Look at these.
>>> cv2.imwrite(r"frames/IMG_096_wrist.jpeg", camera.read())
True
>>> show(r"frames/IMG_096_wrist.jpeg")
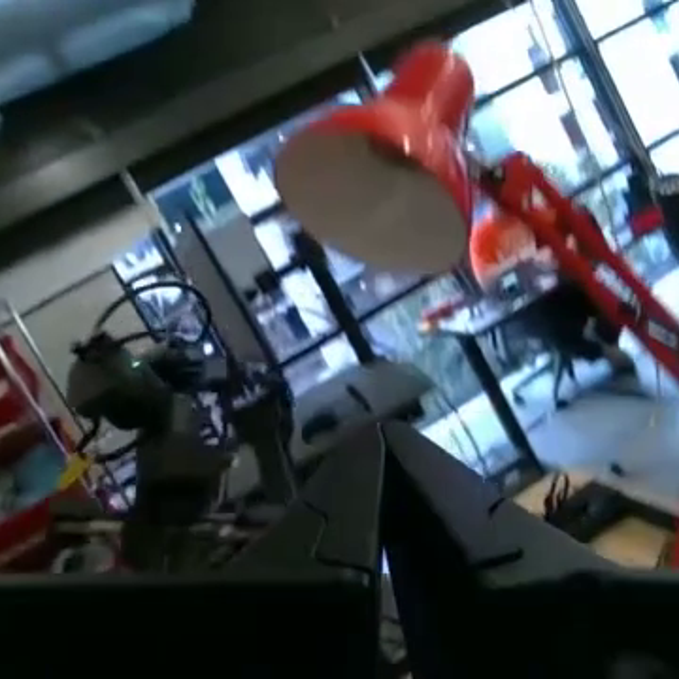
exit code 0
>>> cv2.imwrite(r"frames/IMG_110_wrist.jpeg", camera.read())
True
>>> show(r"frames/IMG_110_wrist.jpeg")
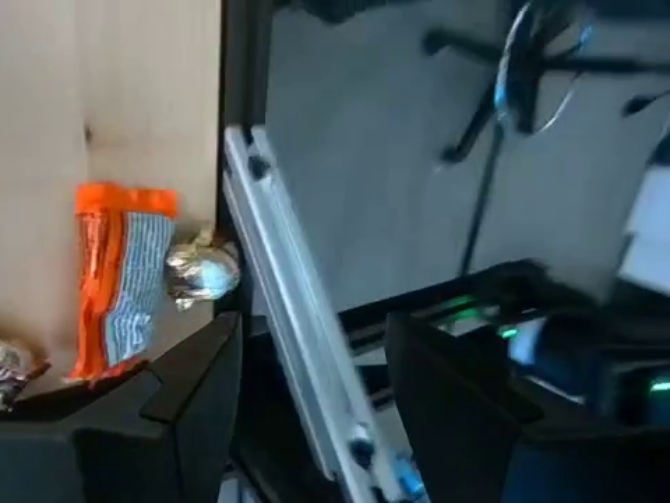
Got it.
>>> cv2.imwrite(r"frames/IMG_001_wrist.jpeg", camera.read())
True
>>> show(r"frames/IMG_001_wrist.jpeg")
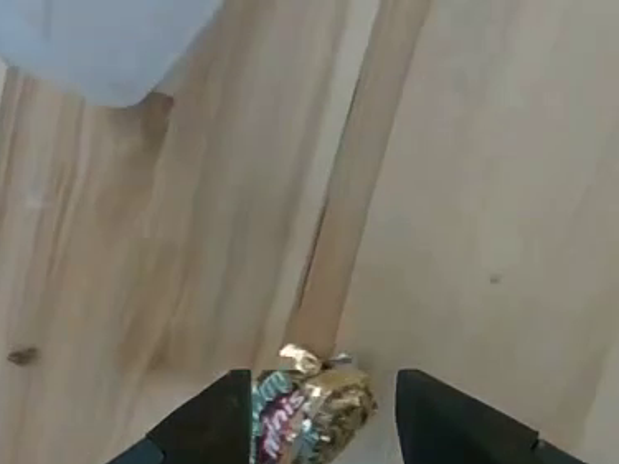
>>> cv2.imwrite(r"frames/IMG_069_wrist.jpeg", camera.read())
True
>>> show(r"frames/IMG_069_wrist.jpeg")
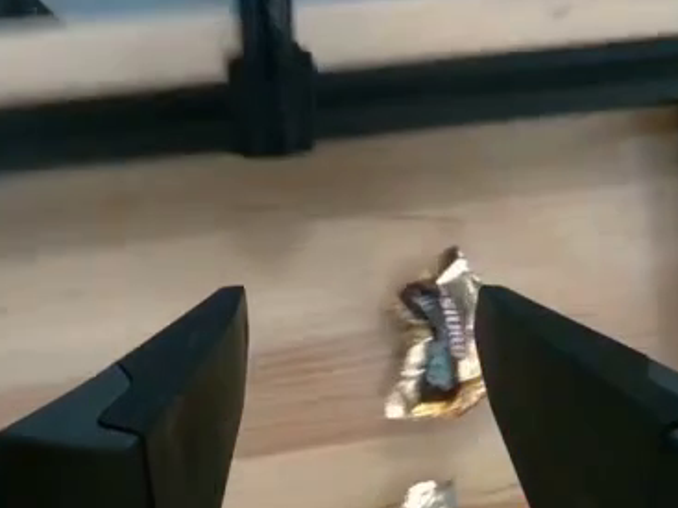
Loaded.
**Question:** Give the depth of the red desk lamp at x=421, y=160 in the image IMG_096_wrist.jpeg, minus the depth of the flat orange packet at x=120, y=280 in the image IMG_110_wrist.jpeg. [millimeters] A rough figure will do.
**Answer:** 150 millimeters

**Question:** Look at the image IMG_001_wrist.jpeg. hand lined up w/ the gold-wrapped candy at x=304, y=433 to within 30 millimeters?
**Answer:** Yes

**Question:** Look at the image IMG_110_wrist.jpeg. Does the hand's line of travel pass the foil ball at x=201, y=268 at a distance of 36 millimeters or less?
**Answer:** No

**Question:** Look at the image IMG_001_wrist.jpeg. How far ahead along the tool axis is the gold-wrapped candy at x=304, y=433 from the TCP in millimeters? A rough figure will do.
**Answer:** 14 millimeters

